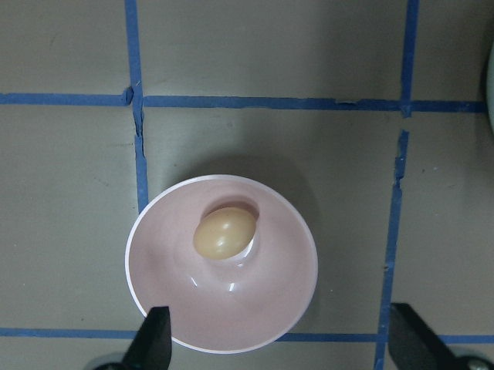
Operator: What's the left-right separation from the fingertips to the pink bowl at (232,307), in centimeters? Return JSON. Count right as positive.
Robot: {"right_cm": -2.9}
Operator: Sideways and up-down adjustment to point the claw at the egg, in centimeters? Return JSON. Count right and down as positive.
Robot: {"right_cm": -3.3, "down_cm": -0.3}
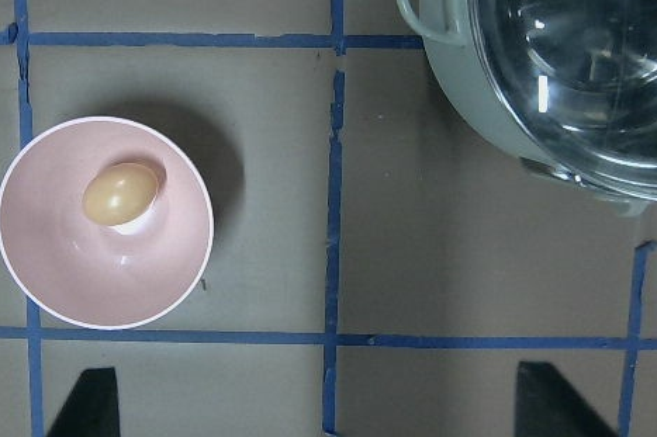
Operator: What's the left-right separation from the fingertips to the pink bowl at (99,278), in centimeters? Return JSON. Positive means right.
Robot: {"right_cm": -13.7}
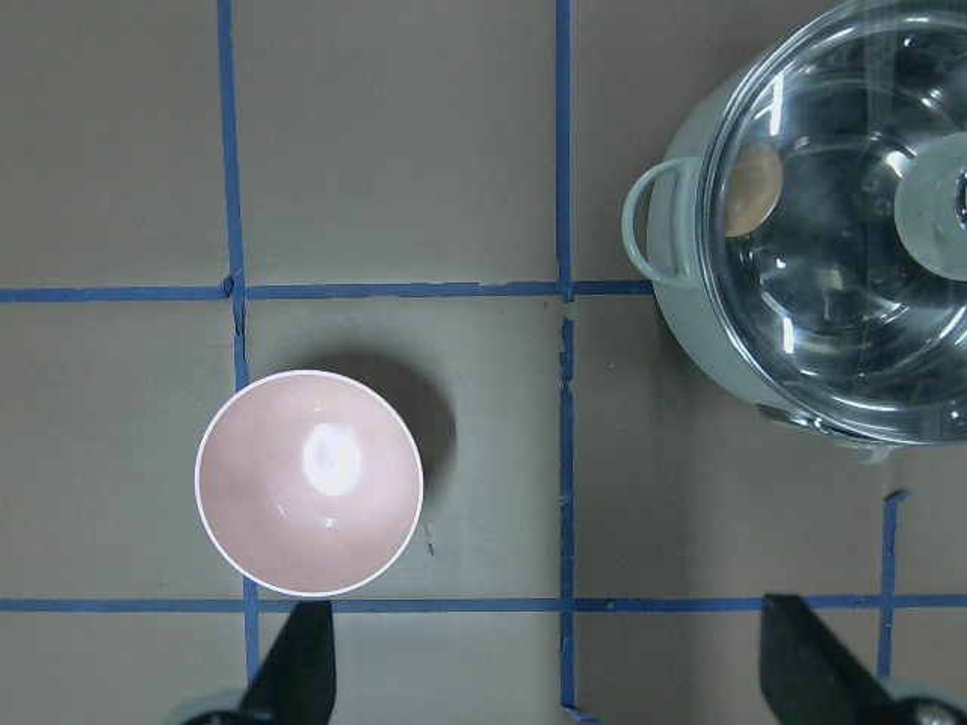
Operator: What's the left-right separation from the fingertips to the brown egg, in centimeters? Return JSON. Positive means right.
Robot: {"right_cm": 14.7}
